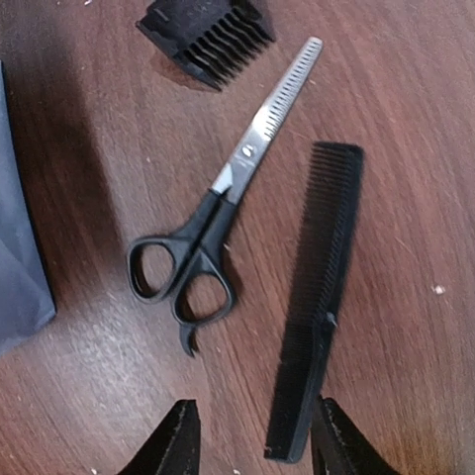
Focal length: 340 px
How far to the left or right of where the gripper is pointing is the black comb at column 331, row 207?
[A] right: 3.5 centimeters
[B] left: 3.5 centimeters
A
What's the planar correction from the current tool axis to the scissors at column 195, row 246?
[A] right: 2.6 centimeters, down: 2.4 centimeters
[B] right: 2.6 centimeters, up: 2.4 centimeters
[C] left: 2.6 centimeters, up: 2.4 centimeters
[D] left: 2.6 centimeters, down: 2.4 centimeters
C
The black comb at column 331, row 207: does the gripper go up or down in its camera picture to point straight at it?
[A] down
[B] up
B
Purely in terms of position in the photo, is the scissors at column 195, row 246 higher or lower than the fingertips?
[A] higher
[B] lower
A
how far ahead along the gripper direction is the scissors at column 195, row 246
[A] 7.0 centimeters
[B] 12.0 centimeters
A
